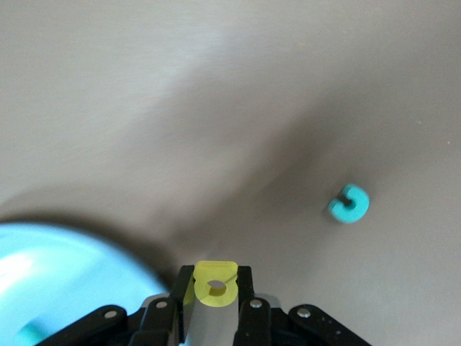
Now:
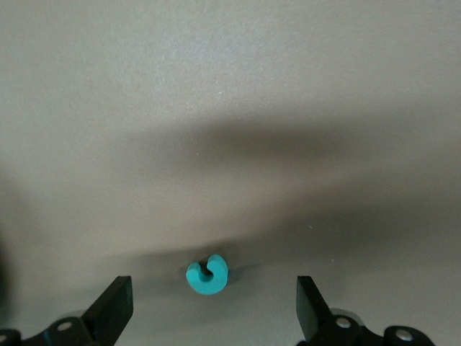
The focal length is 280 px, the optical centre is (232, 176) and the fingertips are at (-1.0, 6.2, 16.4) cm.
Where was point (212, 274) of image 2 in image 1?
[352, 203]
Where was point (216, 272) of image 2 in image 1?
[357, 196]
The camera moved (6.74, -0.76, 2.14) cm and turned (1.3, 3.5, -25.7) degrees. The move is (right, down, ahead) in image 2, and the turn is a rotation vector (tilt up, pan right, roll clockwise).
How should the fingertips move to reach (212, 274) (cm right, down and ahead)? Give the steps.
Same point in image 1: (352, 203)
Lens distortion: small
Without the rotation = (352, 203) rotated by (-1.3, -3.5, 25.7) degrees = (309, 253)
Disparity in x = 309 - 212 = 97 px
Pixels from centre = 309 - 232 = 77 px
Depth = (focal length * move right - pixels from centre * move ahead) / disparity = (280 * 6.74 - 77 * 2.14) / 97 = (1887.2 - 164.78) / 97 = 1722.42 / 97 = 17.8 cm
Right of the camera = (x - centre x) * depth / focal length = (212 - 232) * 17.8 / 280 = -1.3 cm
Down from the camera = (y - centre y) * depth / focal length = (274 - 176) * 17.8 / 280 = 6.2 cm
Offset = (right, down, depth) - fingertips = (-1.3, 6.2, 17.8) - (-1.0, 6.2, 16.4) = (-0.3, 0.0, 1.4) cm
Between the fingers? maybe
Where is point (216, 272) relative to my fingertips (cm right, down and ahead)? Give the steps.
Same point in image 1: (357, 196)
Lens distortion: small
Without the rotation = (357, 196) rotated by (-1.3, -3.5, 25.7) degrees = (316, 249)
Disparity in x = 316 - 216 = 100 px
Pixels from centre = 316 - 232 = 84 px
Depth = (focal length * move right - pixels from centre * move ahead) / disparity = (280 * 6.74 - 84 * 2.14) / 100 = (1887.2 - 179.76) / 100 = 1707.44 / 100 = 17.1 cm
Right of the camera = (x - centre x) * depth / focal length = (216 - 232) * 17.1 / 280 = -1.0 cm
Down from the camera = (y - centre y) * depth / focal length = (272 - 176) * 17.1 / 280 = 5.9 cm
Offset = (right, down, depth) - fingertips = (-1.0, 5.9, 17.1) - (-1.0, 6.2, 16.4) = (0.0, -0.3, 0.7) cm
Between the fingers? maybe
